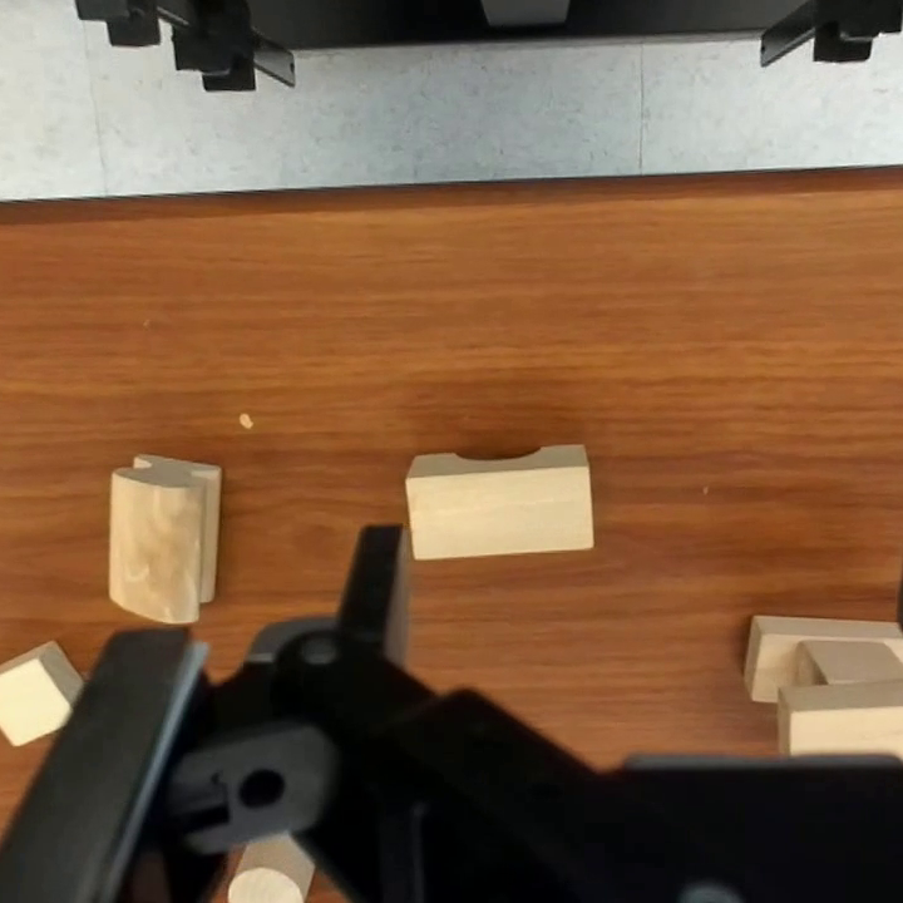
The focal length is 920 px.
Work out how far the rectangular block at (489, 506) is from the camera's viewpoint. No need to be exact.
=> 30 centimeters
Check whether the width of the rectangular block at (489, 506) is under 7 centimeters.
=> yes
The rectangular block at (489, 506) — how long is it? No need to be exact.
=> 6 centimeters
